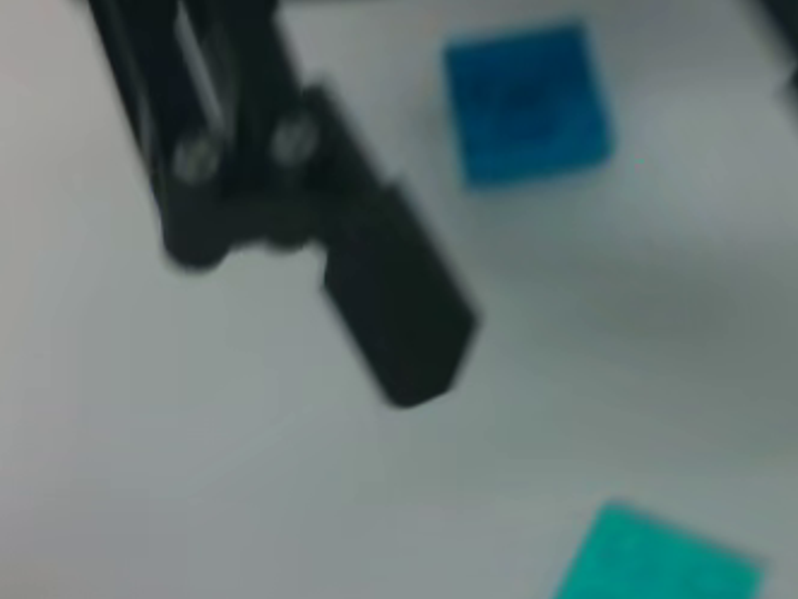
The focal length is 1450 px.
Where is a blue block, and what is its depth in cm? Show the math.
Pixel: (529, 111)
Endpoints: (457, 119), (599, 90)
Apparent span = √((599 - 457)² + (119 - 90)²) = 145 px
Real span ≈ 2.9 cm
Distance = focal length × real span / apparent span = 1450 × 2.9 / 145 = 29.0 cm
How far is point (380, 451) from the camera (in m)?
0.275
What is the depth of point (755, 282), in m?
0.289
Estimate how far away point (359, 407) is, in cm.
28.0
